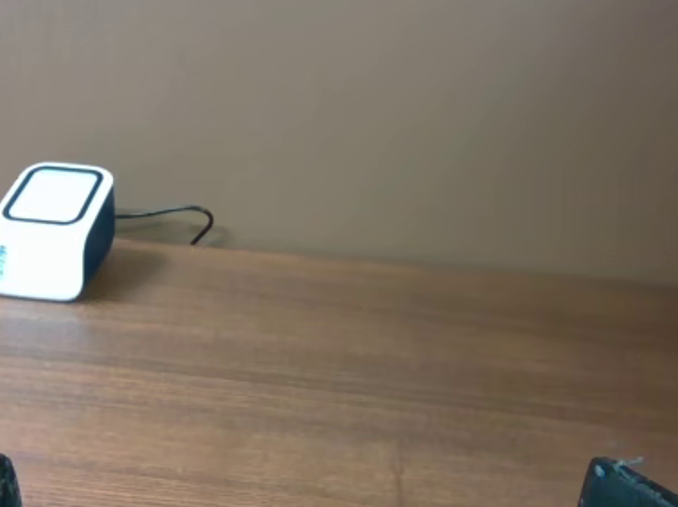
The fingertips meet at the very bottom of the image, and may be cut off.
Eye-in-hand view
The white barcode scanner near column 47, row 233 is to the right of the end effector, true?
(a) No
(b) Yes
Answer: a
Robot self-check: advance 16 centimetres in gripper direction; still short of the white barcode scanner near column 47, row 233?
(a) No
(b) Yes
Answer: b
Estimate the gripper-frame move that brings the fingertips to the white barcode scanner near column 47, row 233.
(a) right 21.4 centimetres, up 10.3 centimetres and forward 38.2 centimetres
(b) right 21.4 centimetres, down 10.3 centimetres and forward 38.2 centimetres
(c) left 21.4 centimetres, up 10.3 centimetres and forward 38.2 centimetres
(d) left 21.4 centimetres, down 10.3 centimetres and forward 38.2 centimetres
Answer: d
